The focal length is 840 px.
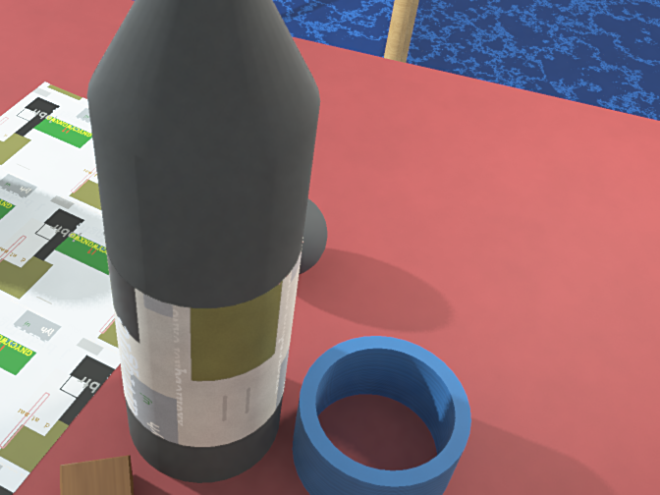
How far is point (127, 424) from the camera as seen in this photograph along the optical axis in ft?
1.574

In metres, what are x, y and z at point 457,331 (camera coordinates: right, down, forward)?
(0.084, 0.055, 0.552)

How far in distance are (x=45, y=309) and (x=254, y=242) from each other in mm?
254

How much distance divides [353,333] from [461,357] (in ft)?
0.233

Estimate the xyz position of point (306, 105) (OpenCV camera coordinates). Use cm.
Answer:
(-0.9, -5.2, 31.0)

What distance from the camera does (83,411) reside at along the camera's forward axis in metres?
0.483

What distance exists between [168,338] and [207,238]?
0.069 metres

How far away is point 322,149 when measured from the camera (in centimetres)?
66.0

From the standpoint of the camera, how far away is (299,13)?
6.563 ft

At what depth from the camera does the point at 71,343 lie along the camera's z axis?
20.17 inches

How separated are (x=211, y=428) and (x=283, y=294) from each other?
0.305ft

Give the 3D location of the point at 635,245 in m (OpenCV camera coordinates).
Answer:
(0.228, -0.002, 0.627)

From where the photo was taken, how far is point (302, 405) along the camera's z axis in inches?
17.55

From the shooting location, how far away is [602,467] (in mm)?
496

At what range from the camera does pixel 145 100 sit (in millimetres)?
286

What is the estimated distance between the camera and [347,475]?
16.62 inches

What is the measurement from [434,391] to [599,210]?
251 millimetres
